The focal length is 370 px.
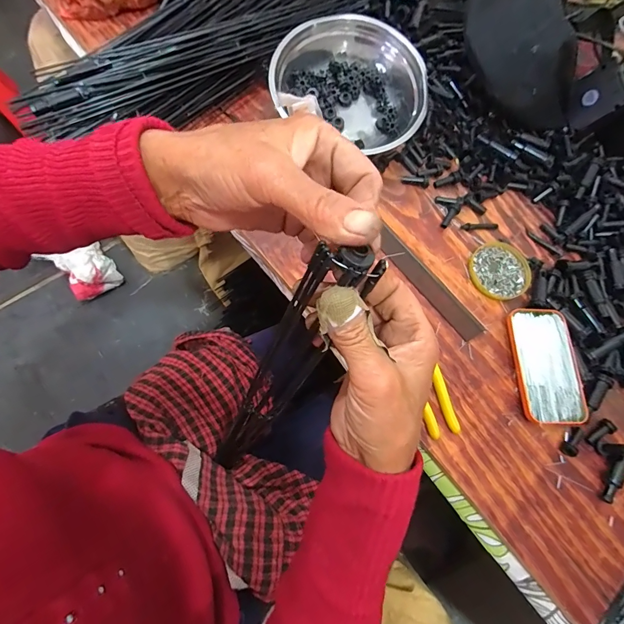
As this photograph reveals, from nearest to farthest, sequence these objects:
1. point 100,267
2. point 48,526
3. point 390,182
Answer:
point 48,526 → point 390,182 → point 100,267

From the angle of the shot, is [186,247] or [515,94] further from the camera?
[186,247]

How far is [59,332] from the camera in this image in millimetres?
1127

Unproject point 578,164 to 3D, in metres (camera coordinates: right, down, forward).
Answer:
(0.412, -0.229, 0.567)

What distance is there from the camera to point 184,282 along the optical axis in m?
1.252

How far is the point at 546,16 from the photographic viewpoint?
1.646 ft

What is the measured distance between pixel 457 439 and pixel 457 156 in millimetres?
419

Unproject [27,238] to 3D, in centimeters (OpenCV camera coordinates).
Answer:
(-20.8, -5.4, 26.8)

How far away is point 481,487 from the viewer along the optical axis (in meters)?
0.421

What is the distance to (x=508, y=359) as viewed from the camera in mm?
478

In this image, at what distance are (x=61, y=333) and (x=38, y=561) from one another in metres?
1.115

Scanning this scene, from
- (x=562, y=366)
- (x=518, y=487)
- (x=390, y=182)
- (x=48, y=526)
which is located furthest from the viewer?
(x=390, y=182)

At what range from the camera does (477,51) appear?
21.10 inches

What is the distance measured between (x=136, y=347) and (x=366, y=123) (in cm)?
94.9

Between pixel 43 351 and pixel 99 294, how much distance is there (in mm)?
229

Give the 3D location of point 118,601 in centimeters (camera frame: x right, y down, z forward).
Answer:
(-12.4, 18.6, 23.5)

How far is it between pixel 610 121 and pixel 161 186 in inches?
26.39

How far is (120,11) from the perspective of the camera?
586 mm

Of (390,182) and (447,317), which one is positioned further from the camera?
(390,182)

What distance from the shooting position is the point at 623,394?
48.4 cm

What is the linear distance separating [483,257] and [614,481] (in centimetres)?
31.1

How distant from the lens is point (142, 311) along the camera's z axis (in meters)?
1.203

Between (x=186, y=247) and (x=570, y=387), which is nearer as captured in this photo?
(x=570, y=387)
